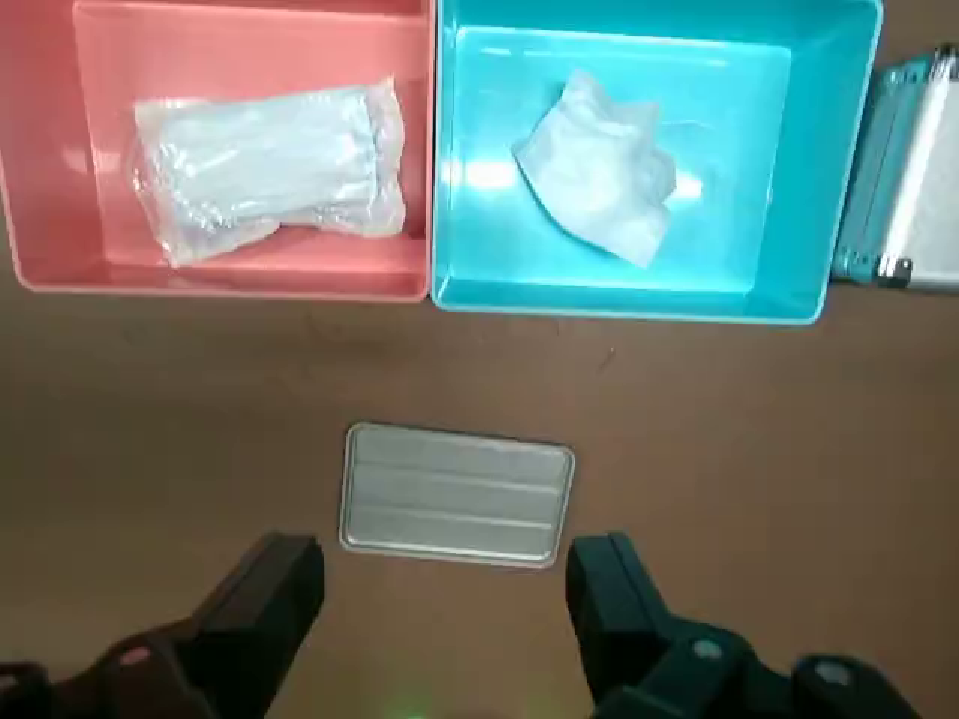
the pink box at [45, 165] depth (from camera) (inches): 18.1
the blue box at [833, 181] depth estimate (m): 0.454
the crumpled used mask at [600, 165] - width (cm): 13.4
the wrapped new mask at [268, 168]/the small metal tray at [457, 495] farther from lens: small metal tray
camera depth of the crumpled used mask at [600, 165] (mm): 507
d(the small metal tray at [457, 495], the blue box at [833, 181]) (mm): 445
